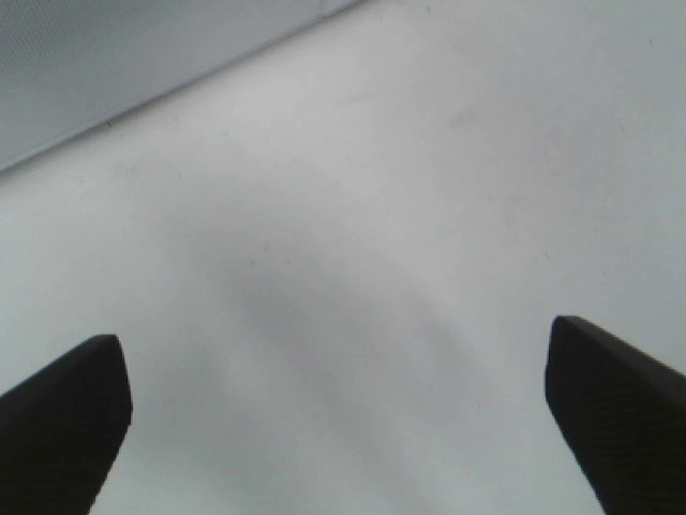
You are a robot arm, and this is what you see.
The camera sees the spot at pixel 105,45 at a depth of 22.3cm.
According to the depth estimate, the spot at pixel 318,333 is 25.6cm from the camera.
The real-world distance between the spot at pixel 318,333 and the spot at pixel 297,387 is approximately 2.7cm.
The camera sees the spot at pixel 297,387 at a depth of 24.6cm.
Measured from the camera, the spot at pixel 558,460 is 25.6cm away.
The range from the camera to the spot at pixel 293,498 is 23.1cm.
